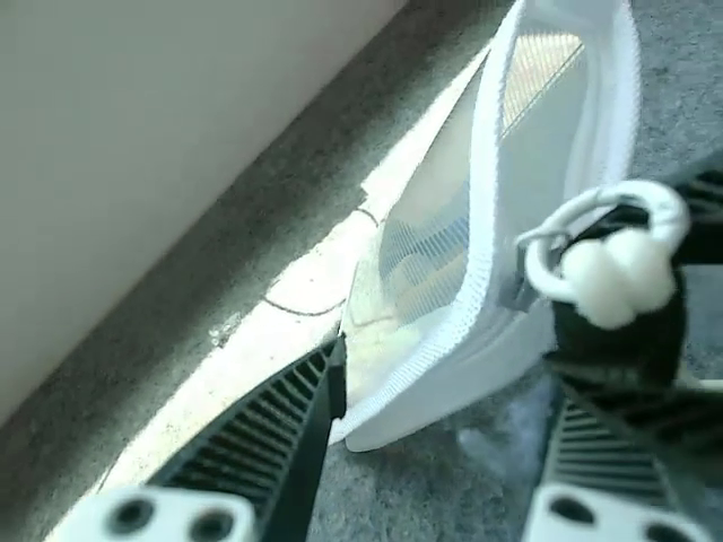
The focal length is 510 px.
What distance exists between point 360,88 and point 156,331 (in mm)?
280

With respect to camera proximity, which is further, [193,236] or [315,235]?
[193,236]

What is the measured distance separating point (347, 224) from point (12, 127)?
0.24 metres

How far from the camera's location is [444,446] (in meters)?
0.26

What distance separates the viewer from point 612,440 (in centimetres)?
8.3

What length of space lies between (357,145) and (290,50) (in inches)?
4.55

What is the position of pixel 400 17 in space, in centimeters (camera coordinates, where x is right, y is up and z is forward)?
(3.9, 25.5, 51.4)

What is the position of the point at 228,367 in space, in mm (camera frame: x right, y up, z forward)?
(-92, -67, 356)

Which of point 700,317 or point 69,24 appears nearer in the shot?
point 700,317

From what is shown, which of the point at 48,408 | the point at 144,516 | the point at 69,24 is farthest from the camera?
the point at 48,408

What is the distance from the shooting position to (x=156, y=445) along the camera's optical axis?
0.35 m

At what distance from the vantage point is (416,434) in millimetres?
273

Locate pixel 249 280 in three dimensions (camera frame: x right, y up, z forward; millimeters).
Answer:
(-87, -7, 396)

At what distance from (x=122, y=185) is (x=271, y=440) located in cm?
38.3

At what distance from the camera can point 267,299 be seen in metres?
0.38

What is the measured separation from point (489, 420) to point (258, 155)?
335 mm

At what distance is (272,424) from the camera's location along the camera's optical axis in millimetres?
100

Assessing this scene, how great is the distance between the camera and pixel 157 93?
405 mm

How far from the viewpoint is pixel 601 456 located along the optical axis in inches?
3.19

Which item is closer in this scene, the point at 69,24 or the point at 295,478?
the point at 295,478

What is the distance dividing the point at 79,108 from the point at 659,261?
0.41 meters

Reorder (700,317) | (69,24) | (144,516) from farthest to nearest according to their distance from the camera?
(69,24) → (700,317) → (144,516)

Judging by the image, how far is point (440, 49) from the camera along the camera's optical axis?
458mm
